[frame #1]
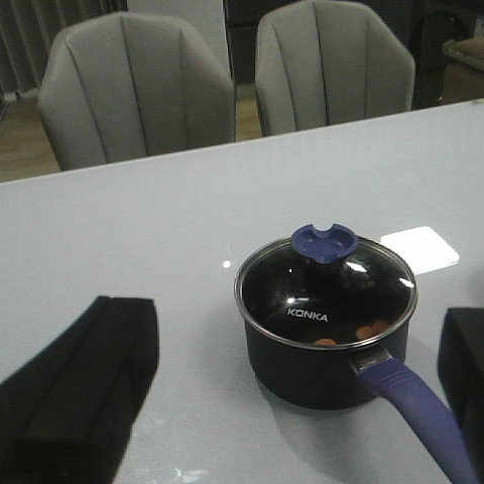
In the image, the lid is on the right.
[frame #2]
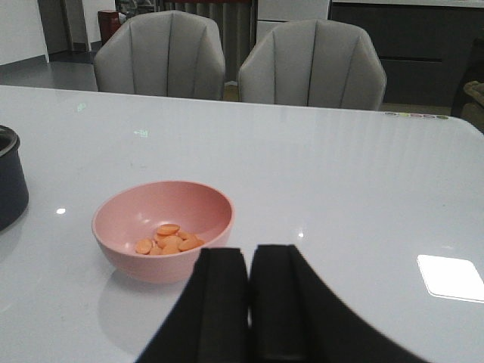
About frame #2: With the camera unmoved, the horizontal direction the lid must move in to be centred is right.
